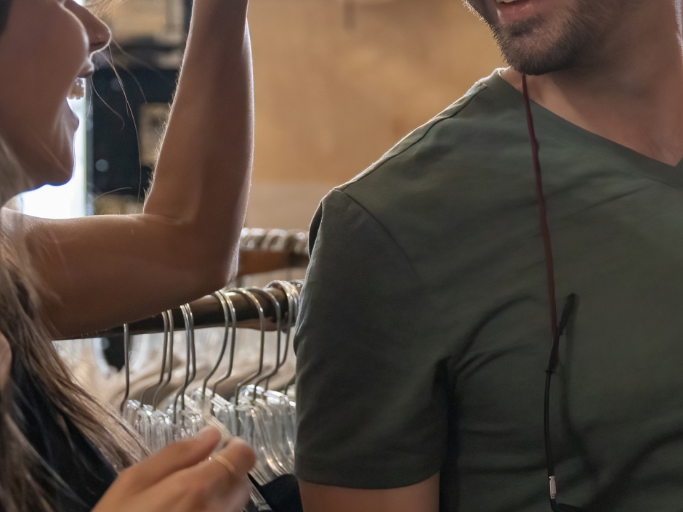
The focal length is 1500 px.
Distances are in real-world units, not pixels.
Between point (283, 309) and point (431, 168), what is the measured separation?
0.39m

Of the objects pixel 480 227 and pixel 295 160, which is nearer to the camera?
pixel 480 227

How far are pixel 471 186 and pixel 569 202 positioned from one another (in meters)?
0.10

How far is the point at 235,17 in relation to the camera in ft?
5.29

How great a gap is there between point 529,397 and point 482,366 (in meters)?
0.05

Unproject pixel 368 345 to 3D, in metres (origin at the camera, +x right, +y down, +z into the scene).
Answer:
(0.02, 0.08, 1.37)

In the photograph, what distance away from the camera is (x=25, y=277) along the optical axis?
4.67ft

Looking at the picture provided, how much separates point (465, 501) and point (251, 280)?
1509mm

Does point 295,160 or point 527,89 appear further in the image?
point 295,160

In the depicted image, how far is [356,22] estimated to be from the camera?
14.0 feet

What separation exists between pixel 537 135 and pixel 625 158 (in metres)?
0.09

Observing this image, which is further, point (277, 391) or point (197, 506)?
point (277, 391)

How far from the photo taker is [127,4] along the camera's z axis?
8.21 ft

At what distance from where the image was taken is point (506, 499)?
1394 millimetres

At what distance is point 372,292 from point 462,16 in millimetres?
2815

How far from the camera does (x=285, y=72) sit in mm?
4404

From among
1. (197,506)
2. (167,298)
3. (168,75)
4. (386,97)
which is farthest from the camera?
(386,97)

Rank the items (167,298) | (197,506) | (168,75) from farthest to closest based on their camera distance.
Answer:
(168,75) → (167,298) → (197,506)

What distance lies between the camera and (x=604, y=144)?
1.44 metres

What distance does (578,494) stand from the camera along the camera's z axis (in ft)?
4.48

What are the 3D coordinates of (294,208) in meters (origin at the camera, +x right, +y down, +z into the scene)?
(-0.14, -0.14, 4.43)

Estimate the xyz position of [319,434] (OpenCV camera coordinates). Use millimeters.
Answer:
(-20, 162, 1372)

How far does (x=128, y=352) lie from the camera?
1788 mm
